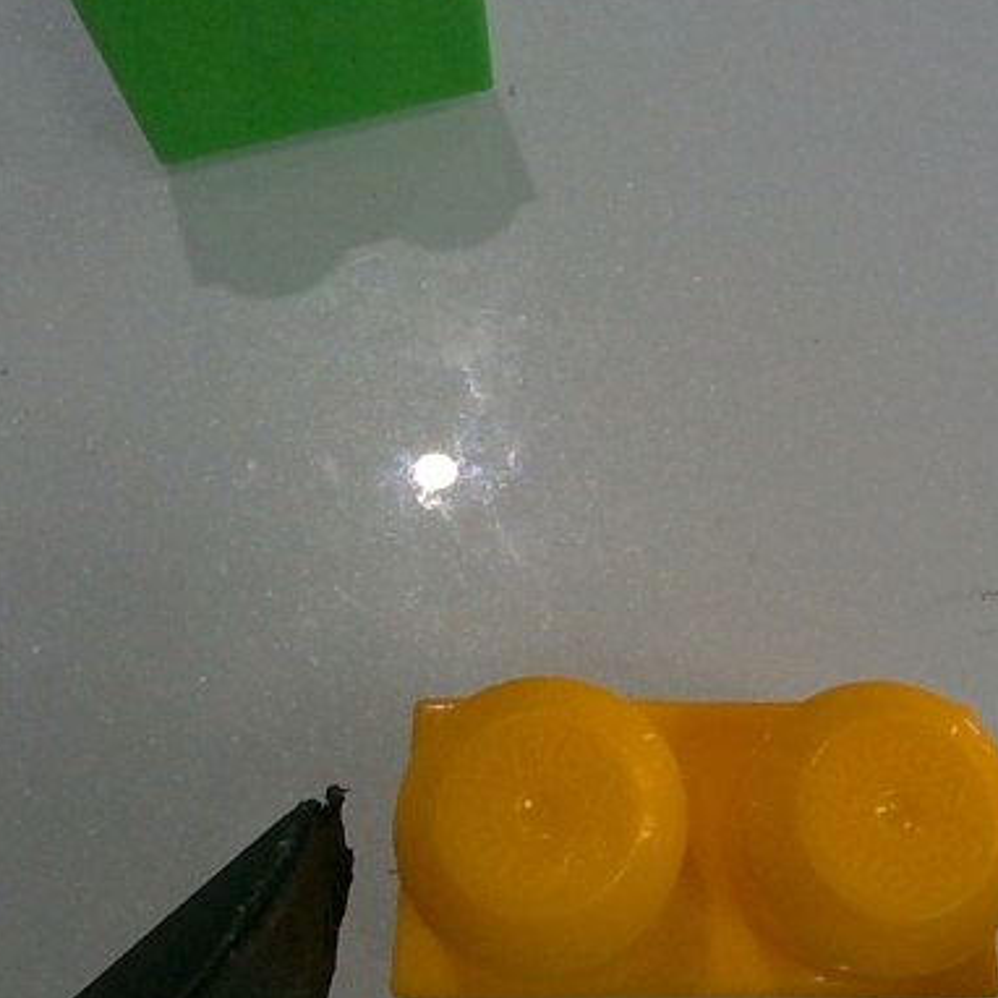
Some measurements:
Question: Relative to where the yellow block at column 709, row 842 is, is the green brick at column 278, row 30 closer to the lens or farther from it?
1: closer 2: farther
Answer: 2

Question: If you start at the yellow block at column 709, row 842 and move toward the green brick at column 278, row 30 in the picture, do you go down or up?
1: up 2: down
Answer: 1

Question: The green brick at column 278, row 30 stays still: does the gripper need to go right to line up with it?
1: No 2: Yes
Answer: 1

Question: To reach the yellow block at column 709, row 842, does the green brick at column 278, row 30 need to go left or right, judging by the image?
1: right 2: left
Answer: 1

